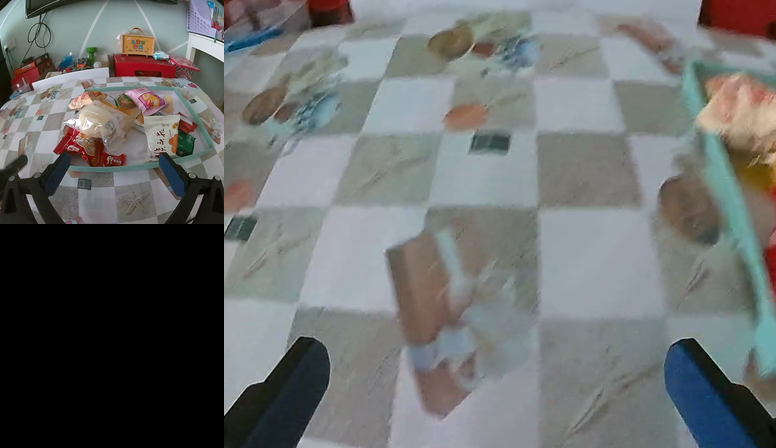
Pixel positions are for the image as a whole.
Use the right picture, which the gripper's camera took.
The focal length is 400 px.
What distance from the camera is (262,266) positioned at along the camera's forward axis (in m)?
0.204

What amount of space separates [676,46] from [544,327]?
0.298 m

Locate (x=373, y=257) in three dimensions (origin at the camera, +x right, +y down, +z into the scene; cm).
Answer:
(-6.7, 1.8, 20.5)

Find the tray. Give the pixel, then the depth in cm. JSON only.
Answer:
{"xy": [724, 164], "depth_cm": 20.2}

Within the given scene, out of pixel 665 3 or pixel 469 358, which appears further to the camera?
pixel 665 3

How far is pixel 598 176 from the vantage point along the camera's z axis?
0.770 ft

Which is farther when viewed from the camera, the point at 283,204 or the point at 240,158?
the point at 240,158

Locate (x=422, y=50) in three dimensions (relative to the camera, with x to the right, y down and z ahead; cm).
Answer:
(-6.9, -15.3, 32.6)

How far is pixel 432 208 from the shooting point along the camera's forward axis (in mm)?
225

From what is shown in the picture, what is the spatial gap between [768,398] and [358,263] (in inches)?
8.65

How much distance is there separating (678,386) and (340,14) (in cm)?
61.6

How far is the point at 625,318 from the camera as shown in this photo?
0.179 m

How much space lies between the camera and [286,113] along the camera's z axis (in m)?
0.292

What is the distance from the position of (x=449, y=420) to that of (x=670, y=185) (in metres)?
0.180

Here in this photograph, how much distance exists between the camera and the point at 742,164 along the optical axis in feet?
0.727

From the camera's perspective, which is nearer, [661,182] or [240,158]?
[661,182]

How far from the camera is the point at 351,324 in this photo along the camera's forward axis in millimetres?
182

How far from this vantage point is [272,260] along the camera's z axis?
206 millimetres
